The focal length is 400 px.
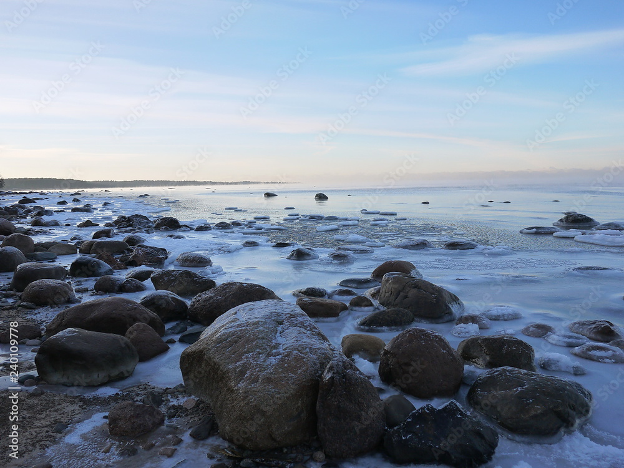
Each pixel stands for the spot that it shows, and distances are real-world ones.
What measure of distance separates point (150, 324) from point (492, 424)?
3130 mm

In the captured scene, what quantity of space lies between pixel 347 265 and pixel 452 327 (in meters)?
3.36

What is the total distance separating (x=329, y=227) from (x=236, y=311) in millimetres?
10104

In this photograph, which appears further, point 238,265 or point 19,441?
point 238,265

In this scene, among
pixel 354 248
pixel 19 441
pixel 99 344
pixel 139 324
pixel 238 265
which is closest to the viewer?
pixel 19 441

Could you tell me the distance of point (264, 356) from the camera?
264cm

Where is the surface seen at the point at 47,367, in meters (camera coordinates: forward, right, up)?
(3.05, -2.00, -1.02)

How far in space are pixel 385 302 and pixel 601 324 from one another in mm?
2205

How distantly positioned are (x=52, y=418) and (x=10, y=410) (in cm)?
33

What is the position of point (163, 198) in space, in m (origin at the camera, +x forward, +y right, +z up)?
(39.19, -14.50, 3.50)

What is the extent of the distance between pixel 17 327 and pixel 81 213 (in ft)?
64.5

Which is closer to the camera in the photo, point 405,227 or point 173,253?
point 173,253

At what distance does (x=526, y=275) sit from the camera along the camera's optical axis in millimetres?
6547

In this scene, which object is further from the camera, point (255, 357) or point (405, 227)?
point (405, 227)

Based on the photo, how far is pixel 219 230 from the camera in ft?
43.7

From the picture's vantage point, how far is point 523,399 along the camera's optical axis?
2.61 m

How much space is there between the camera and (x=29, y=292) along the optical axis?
16.4 feet

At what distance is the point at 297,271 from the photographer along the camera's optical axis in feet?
23.1

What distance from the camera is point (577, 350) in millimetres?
3633

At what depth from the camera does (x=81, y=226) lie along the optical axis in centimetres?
1451

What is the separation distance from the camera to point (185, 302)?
4715 millimetres

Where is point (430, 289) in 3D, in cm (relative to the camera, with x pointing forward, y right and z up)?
(474, 140, -65)

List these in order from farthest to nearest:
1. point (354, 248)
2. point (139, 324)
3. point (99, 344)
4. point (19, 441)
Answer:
point (354, 248) → point (139, 324) → point (99, 344) → point (19, 441)
